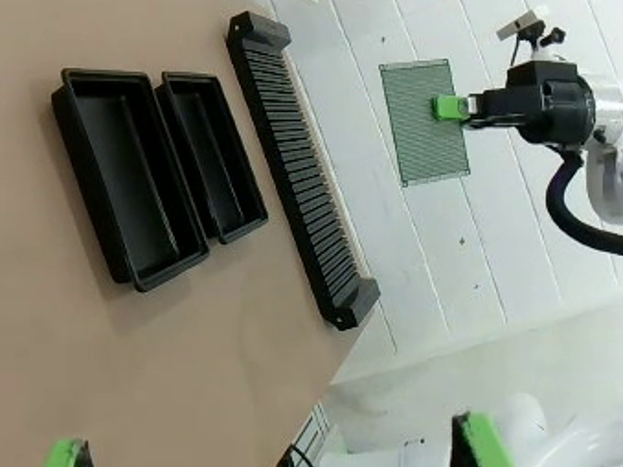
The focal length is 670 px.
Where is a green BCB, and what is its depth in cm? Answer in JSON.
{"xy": [429, 120], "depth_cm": 62.4}
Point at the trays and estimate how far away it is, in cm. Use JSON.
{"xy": [127, 173], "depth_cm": 58.5}
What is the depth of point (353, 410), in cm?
224.9
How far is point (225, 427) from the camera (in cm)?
61.2
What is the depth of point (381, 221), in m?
2.12
